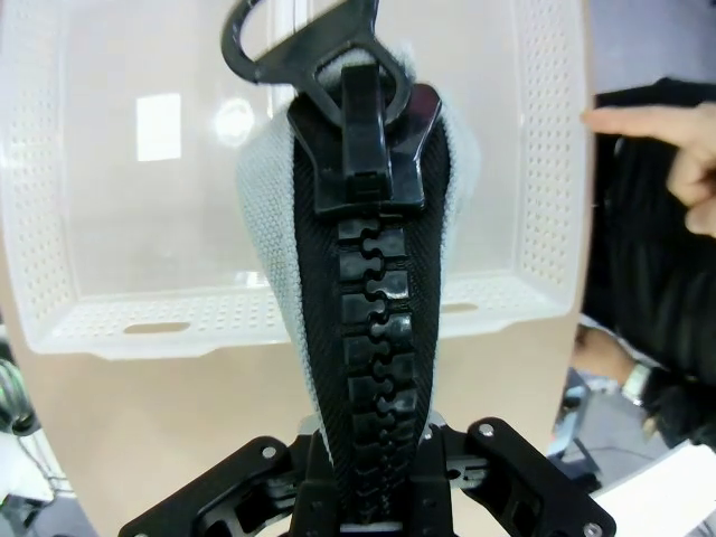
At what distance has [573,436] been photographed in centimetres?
114.1

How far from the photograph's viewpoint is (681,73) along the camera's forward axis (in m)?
1.307

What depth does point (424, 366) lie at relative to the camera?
80 mm

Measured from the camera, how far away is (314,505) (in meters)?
0.080

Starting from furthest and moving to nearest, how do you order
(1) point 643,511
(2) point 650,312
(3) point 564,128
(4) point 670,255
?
(1) point 643,511 → (2) point 650,312 → (4) point 670,255 → (3) point 564,128

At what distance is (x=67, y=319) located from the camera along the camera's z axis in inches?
10.53

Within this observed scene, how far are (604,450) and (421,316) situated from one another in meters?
2.270

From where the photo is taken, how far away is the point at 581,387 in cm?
106.6

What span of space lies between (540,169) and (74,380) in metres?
0.467

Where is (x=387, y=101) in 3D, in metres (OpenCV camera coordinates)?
(0.006, -0.036, 0.078)

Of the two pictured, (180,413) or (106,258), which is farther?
(180,413)

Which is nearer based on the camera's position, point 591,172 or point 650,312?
point 591,172

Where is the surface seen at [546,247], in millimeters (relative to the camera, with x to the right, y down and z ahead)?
(156, -24, 314)

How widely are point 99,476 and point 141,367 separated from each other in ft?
0.557

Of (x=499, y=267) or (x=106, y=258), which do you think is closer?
(x=106, y=258)

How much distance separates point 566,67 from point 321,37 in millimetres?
270

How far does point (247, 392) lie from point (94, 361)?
15.0 centimetres

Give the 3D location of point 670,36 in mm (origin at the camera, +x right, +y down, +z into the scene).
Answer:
(1467, -1128, 1245)

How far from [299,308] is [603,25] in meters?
1.789

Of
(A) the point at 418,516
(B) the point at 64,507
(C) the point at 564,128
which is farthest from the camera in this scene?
(B) the point at 64,507

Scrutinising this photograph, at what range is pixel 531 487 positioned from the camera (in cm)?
8.3

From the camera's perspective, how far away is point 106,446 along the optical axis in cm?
34.2

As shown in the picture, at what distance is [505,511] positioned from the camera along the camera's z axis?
94 millimetres
